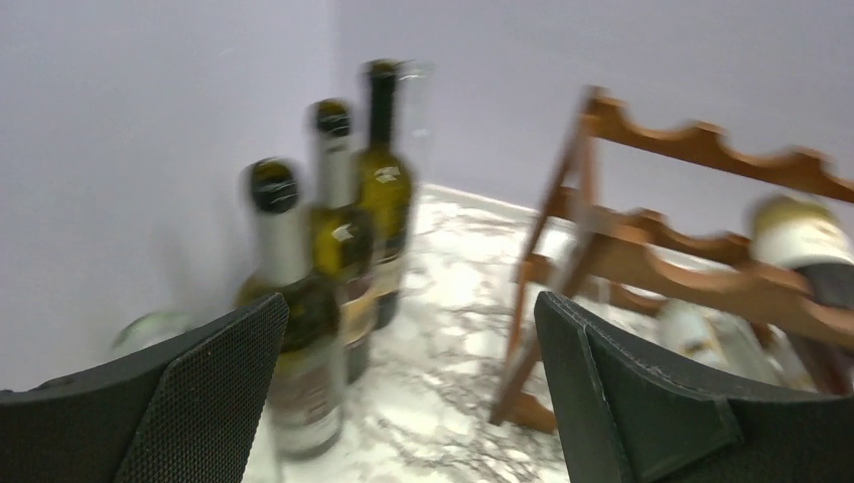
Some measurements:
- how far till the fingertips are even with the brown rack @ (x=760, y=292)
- Around 6.5 centimetres to go.
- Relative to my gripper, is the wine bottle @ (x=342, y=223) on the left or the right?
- My answer: left.
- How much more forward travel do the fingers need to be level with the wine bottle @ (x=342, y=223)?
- Around 13.2 centimetres forward.
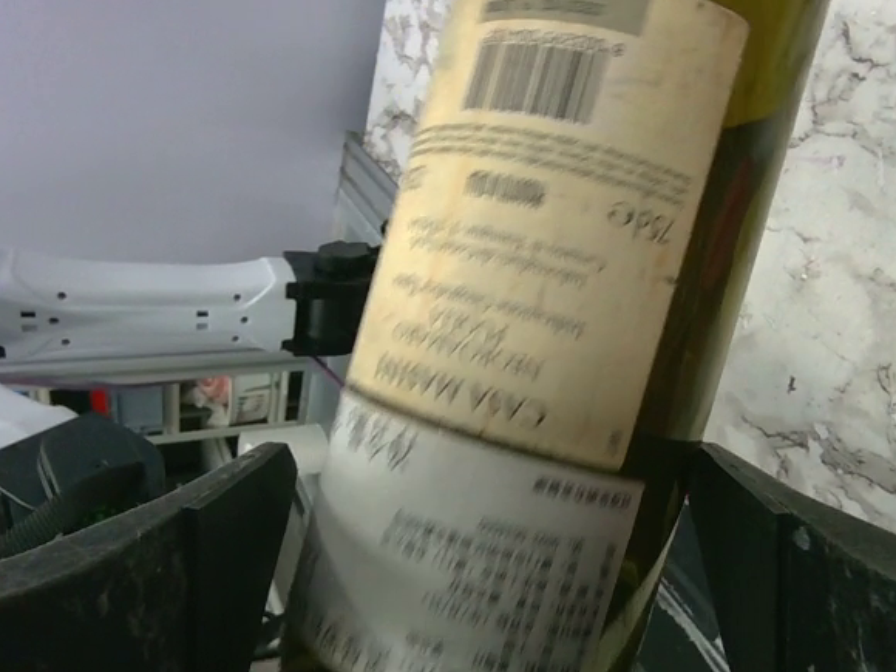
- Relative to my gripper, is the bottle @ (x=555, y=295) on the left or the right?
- My answer: right.
